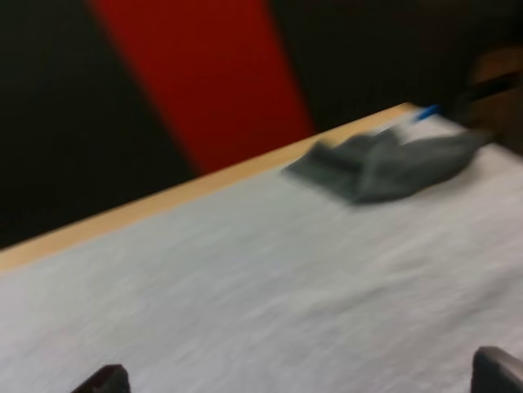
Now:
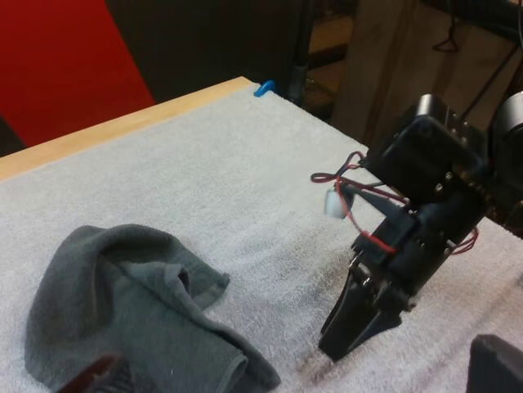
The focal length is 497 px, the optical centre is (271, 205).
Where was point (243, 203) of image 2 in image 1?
[397, 210]
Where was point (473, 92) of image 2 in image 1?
out of view
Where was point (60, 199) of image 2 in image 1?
[236, 203]
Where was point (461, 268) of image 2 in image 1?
out of view
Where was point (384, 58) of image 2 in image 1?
out of view
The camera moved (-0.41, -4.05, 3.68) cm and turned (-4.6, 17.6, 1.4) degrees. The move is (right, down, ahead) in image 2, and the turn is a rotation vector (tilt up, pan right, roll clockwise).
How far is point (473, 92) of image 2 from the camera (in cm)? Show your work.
Match in image 1: out of view, so can't triangulate
Estimated depth ≈ 89.7 cm
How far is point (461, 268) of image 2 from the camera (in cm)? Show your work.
Match in image 1: out of view, so can't triangulate
Estimated depth ≈ 52.9 cm
